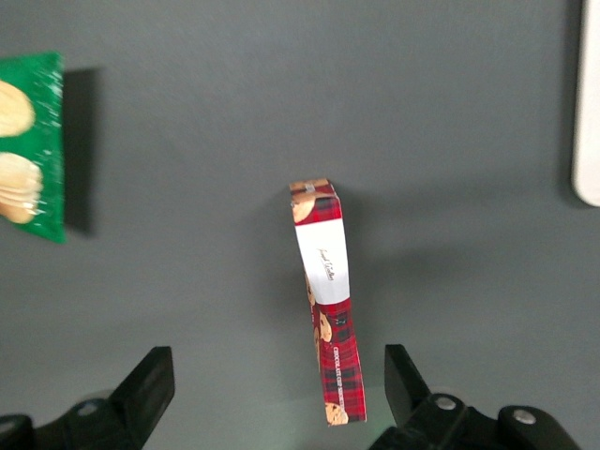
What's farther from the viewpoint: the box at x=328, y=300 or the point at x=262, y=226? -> The point at x=262, y=226
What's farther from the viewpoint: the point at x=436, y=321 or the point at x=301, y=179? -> The point at x=436, y=321
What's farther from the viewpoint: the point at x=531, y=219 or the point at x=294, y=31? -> The point at x=531, y=219
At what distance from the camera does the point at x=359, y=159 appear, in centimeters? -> Roughly 37.4 cm
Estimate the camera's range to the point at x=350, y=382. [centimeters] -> Roughly 34.3 cm
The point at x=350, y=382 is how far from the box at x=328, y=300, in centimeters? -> Roughly 9.6 cm
